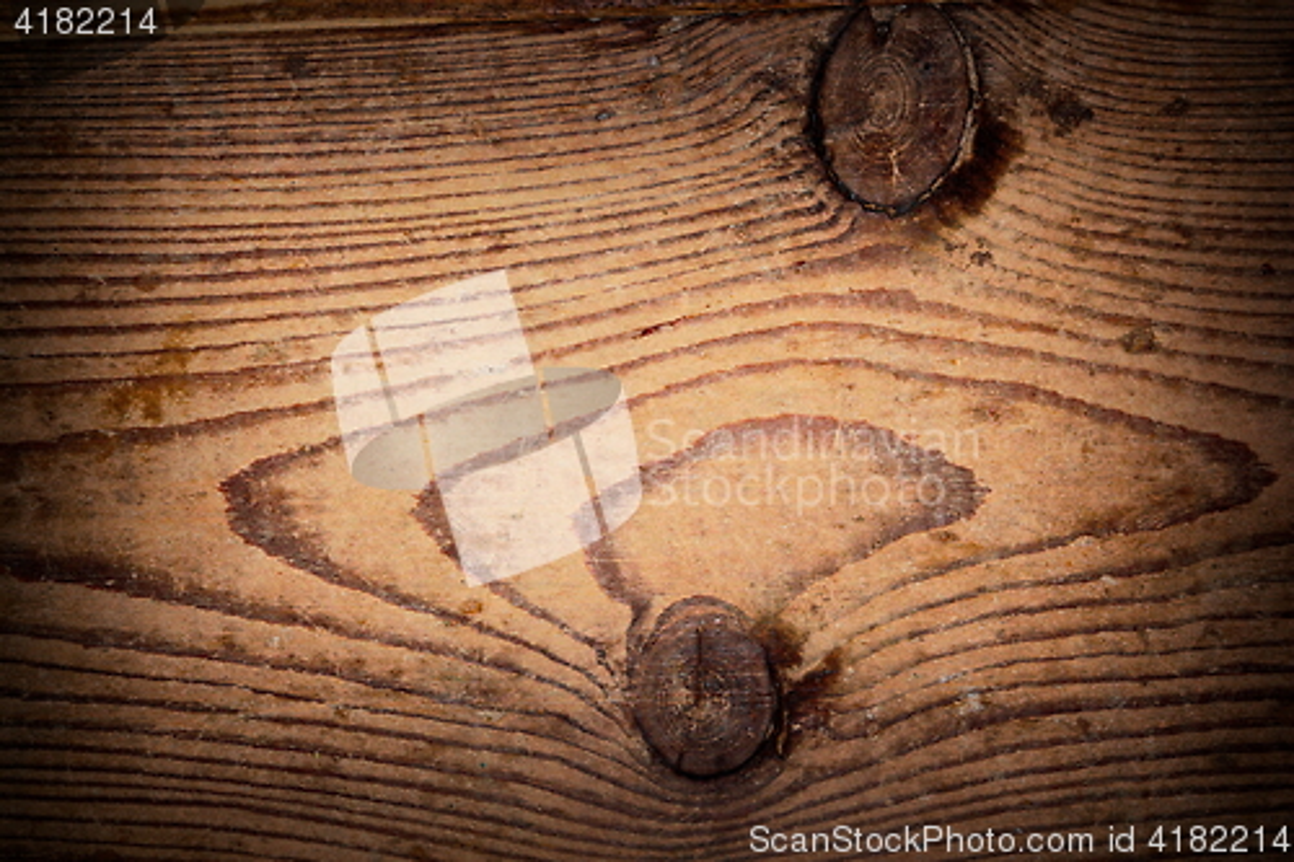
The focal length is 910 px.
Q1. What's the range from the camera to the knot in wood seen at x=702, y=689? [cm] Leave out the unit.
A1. 14.3

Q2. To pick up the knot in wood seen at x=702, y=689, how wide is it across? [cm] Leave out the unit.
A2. 2.2

